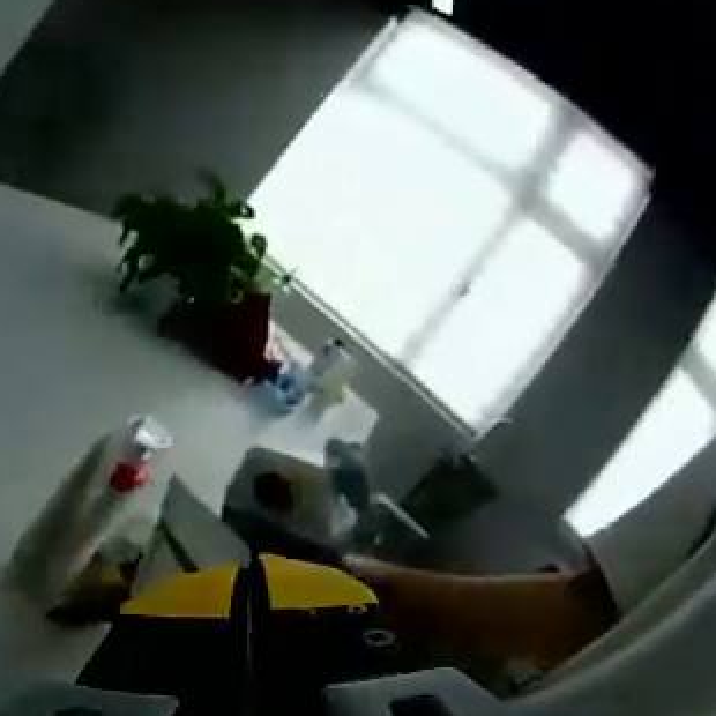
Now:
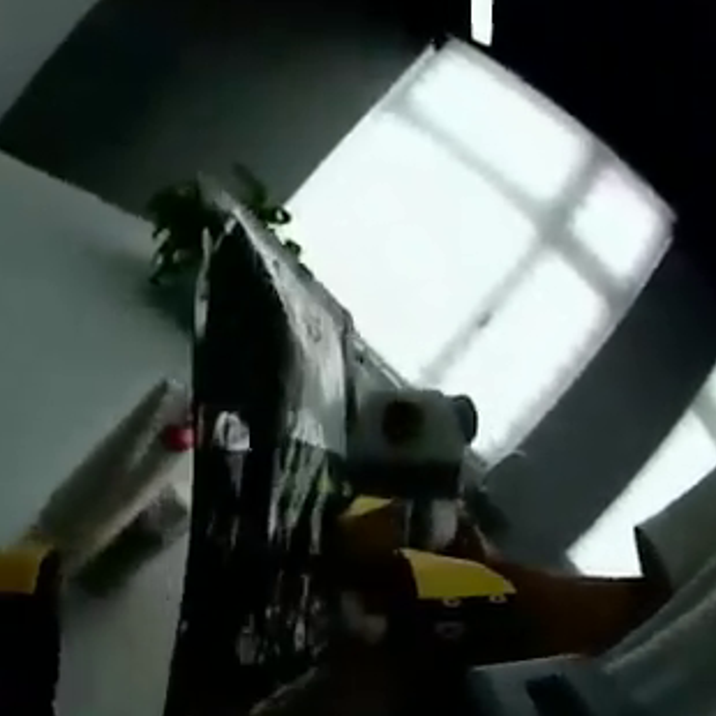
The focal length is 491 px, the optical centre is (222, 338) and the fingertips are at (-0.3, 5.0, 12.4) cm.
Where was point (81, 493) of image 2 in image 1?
[48, 532]
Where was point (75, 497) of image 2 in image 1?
[42, 536]
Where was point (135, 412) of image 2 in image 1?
[92, 451]
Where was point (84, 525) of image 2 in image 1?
[54, 562]
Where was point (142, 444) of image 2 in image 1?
[97, 485]
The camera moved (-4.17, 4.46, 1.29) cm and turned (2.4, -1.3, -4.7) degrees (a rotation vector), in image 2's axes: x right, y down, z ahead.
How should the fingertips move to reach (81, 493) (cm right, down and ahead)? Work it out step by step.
Match in image 1: (48, 532)
Lens distortion: too large to triangulate
Depth ≈ 31.5 cm
Right of the camera ≈ -9.7 cm
Down from the camera ≈ 10.6 cm
From the fingertips = (right, down, depth) - fingertips = (-9.7, 10.6, 31.5) - (-0.3, 5.0, 12.4) = (-9.4, 5.6, 19.1) cm
Between the fingers? no
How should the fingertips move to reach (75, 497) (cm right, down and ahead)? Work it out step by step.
Match in image 1: (42, 536)
Lens distortion: too large to triangulate
Depth ≈ 31.6 cm
Right of the camera ≈ -10.2 cm
Down from the camera ≈ 11.0 cm
From the fingertips = (right, down, depth) - fingertips = (-10.2, 11.0, 31.6) - (-0.3, 5.0, 12.4) = (-9.9, 6.0, 19.2) cm
Between the fingers? no
